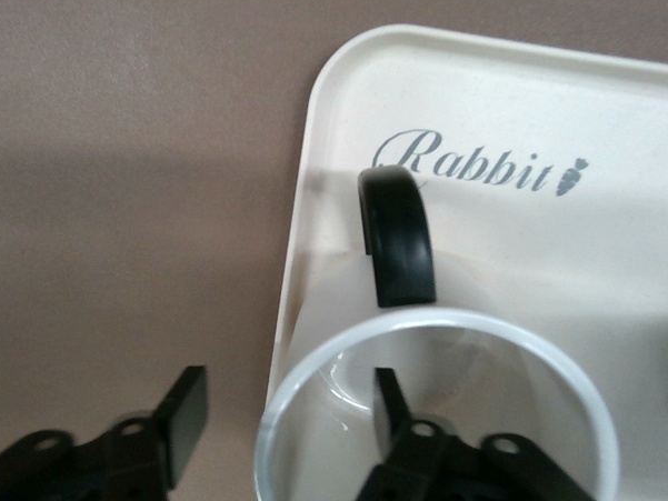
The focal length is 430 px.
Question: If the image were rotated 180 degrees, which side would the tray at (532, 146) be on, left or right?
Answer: Left

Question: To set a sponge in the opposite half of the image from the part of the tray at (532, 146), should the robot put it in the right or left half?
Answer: Left

